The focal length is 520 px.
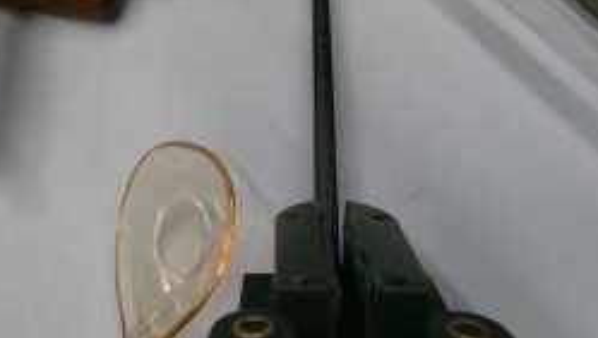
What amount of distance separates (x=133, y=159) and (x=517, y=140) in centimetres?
9.8

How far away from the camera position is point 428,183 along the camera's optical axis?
131 mm

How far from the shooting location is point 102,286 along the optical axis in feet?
0.380

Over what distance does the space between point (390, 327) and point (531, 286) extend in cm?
6.3

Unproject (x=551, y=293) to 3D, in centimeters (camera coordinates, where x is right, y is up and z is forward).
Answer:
(5.7, -2.9, 11.9)

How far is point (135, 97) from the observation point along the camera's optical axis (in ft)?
0.457

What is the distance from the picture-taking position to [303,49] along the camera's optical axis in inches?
5.80

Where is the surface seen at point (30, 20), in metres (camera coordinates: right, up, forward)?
(-0.079, 0.043, 0.152)

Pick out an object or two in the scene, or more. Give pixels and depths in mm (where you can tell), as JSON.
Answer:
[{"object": "black chopstick", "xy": [320, 63], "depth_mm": 143}, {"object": "clear spoon", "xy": [176, 233]}]

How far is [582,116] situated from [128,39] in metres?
0.125

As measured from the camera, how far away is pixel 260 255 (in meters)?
0.120

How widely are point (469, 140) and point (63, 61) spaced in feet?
0.367

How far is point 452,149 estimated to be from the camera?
5.31 inches

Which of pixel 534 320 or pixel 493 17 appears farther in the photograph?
pixel 493 17

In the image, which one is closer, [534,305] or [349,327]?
[349,327]

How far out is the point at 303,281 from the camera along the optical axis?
0.244ft

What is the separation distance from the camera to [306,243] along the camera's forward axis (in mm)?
85
